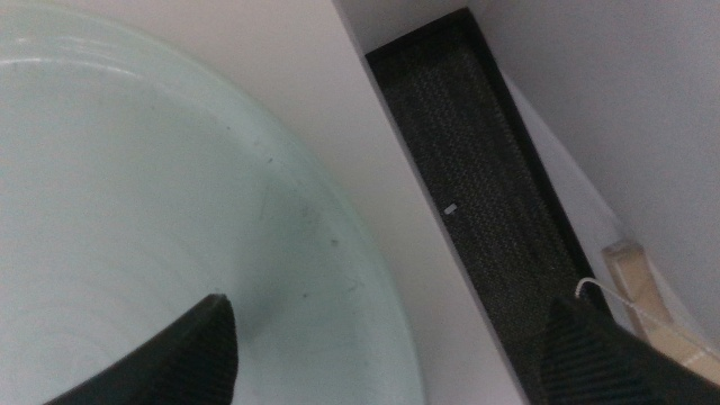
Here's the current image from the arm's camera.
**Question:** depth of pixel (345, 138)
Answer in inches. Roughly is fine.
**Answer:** About 5 inches

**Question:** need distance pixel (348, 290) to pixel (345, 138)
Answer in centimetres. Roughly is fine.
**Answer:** About 4 centimetres

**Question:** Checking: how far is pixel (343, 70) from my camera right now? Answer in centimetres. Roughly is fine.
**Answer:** About 12 centimetres

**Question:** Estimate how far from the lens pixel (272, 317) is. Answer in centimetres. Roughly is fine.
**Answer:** About 13 centimetres

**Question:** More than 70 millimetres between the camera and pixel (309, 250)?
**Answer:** Yes

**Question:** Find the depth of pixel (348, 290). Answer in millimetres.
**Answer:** About 127 millimetres

